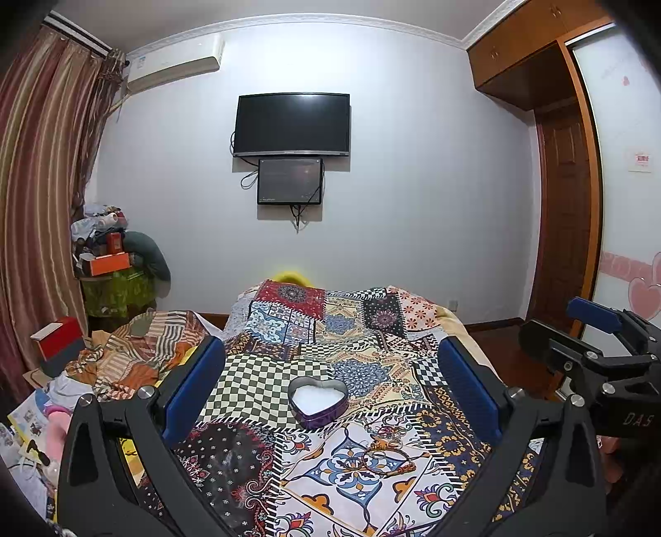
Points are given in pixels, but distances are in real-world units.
distance between pixel (404, 218) and pixel (367, 76): 3.5 ft
measured depth of pixel (278, 123): 4.5 ft
pixel (483, 314) depth value: 6.1 ft
range to pixel (436, 268): 5.7 ft
viewer distance to pixel (221, 75): 4.3 ft
pixel (211, 188) camera range: 4.9 ft
pixel (367, 76) camera depth: 4.6 ft
estimated depth of pixel (404, 218): 5.4 ft
